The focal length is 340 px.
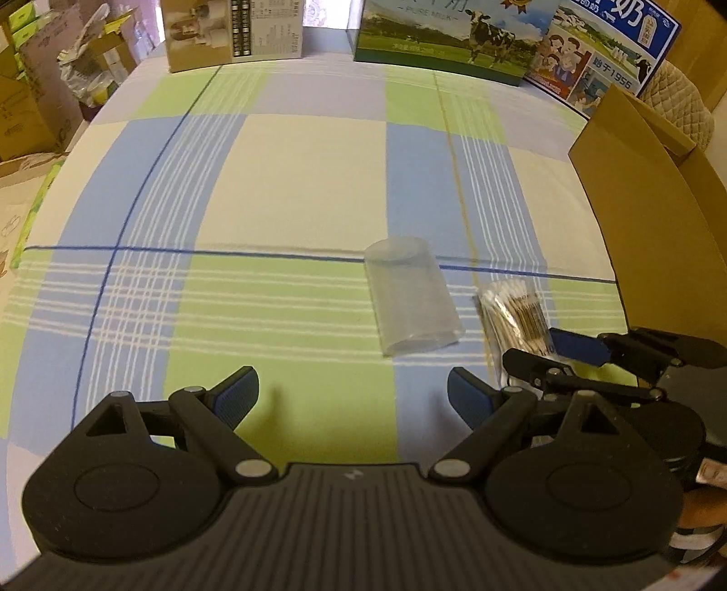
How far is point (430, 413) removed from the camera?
0.658ft

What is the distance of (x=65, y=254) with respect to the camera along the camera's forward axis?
8.34 inches

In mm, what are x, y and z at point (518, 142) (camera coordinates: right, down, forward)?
(200, -179, 349)

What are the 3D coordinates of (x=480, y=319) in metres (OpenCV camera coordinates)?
(0.093, 0.021, 0.236)

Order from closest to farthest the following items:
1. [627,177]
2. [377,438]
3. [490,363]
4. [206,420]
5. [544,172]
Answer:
[206,420] < [377,438] < [490,363] < [627,177] < [544,172]

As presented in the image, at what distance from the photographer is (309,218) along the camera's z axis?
256mm

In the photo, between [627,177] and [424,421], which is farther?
[627,177]

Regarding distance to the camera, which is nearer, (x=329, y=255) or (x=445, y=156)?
(x=329, y=255)

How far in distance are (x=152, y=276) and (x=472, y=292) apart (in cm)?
23.8

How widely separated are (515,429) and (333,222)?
21.1cm

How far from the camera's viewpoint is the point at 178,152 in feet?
0.897

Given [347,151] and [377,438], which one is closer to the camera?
[377,438]

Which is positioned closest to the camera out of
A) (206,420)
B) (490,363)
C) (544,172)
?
(206,420)

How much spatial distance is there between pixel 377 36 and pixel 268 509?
0.475 metres

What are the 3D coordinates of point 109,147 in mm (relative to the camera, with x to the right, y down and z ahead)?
(-260, -152, 269)

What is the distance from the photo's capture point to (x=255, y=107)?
31.2 cm

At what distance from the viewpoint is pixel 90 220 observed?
23.0 centimetres

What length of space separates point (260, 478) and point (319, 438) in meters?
0.138

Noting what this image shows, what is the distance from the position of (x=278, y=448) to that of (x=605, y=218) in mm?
383

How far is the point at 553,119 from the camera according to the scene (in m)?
0.400

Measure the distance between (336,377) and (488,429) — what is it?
0.139m

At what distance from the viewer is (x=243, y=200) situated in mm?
256

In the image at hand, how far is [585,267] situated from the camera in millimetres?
276
